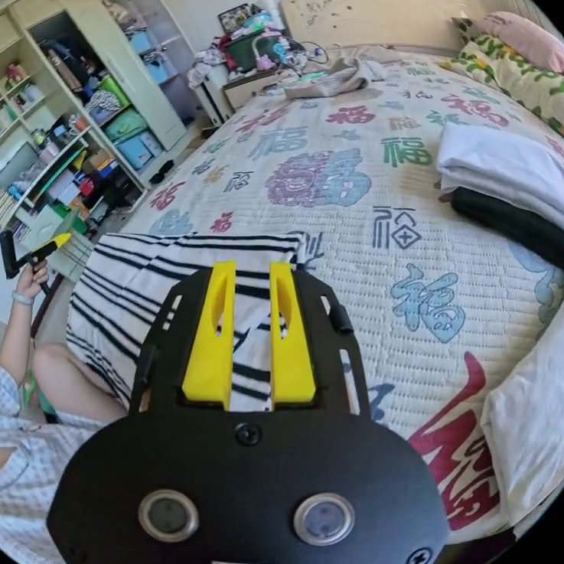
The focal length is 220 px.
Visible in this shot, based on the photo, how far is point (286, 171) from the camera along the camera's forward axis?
1.233 ft

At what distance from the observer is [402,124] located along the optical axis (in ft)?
1.175

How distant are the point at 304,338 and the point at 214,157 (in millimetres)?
619

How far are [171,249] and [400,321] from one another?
1.187 feet

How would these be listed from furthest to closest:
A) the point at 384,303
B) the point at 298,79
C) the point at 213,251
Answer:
the point at 298,79 → the point at 213,251 → the point at 384,303

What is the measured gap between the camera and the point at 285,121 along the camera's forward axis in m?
0.516

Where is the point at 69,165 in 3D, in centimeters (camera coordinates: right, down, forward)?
(-193.5, -107.0, 116.3)

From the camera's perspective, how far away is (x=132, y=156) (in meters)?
1.576

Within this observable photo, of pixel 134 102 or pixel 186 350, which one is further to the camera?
pixel 134 102

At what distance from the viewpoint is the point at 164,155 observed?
180.6 centimetres

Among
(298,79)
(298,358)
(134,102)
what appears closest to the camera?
(298,358)

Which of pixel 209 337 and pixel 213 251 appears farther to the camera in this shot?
pixel 213 251

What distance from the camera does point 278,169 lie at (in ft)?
1.274

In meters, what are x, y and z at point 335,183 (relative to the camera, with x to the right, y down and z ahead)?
(0.089, -0.155, 0.321)

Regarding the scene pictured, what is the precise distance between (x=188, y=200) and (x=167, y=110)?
217.9 cm

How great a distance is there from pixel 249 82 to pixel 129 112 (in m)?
1.226

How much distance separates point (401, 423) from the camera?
15.9 centimetres

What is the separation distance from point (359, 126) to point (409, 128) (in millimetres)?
114

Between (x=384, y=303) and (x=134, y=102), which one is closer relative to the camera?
(x=384, y=303)

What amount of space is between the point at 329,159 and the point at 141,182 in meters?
2.040

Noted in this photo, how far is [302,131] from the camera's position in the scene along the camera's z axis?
457mm

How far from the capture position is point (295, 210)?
1.049 feet

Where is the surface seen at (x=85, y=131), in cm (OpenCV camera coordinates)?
(-159.6, -125.7, 101.3)
